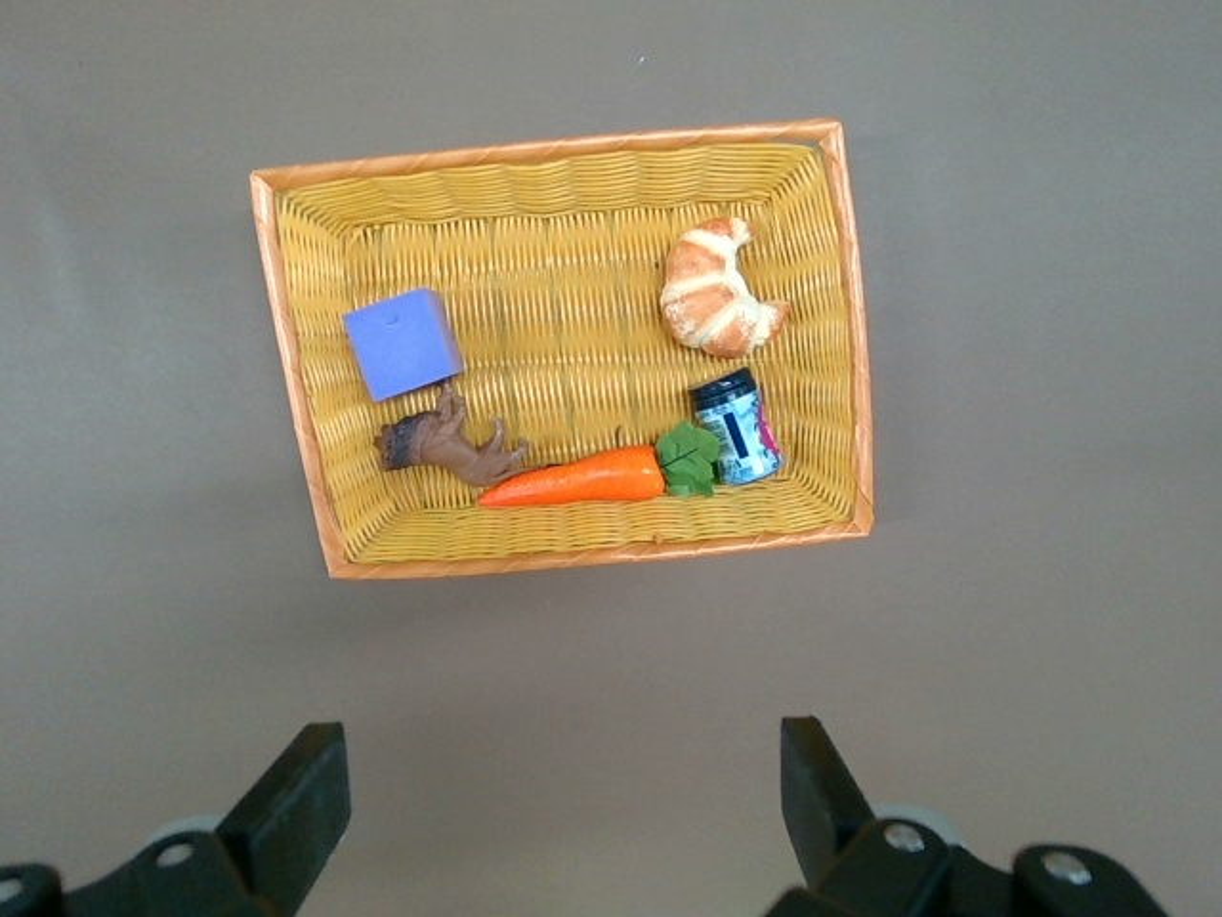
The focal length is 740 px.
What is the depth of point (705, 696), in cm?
60.0
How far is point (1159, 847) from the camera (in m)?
0.620
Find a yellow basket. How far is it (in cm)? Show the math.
Location: (541, 239)
Edges: (286, 379), (864, 326)
Apparent size = √((864 − 286)² + (379 − 326)²) = 580 px
Physical size ≈ 39.8 cm
Depth = focal length × physical size ÷ apparent size = 740 × 39.8 ÷ 580 = 50.8 cm
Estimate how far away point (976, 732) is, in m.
0.606
